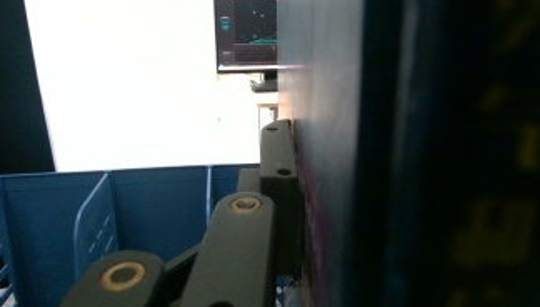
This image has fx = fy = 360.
Along the viewing direction, how far away is the surface at (224, 237)? (in m) Answer: Roughly 0.07 m from the viewpoint.
At what distance from the camera does the surface at (149, 60) appear? (in m) Answer: About 1.61 m from the camera.
How far from the surface at (122, 77) is the surface at (224, 237)? (in m) Answer: About 1.68 m.
Estimate the camera's range to the surface at (80, 306). (in m) Answer: 0.06 m, roughly.
How far into the scene is the surface at (122, 77), counting from the camera? (in m) Answer: Close to 1.59 m.
Please tell me the depth of the surface at (242, 117) as seen from the camera. (in m) Answer: I'd estimate 1.90 m.
